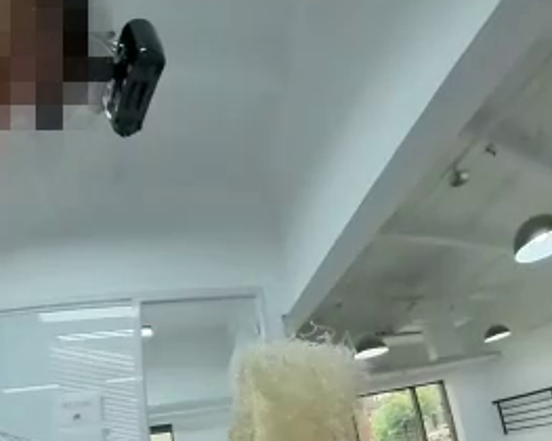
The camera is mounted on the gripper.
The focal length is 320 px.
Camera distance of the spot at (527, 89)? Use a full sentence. Measured from the camera, the spot at (527, 89) is 2.42 metres away.
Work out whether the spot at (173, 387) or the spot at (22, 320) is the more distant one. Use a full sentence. Comparing how far the spot at (173, 387) and the spot at (22, 320) are from the camera, the farther is the spot at (173, 387).
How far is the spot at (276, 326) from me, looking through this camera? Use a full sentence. Along the camera's viewing axis, the spot at (276, 326) is 2.15 metres out.
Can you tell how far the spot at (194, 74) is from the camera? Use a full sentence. In camera coordinates, the spot at (194, 74) has a depth of 2.16 metres.
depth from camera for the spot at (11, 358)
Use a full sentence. Judging by eye, the spot at (11, 358) is 1.64 metres from the camera.
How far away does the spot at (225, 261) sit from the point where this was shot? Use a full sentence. Looking through the camera, the spot at (225, 261) is about 2.44 metres away.
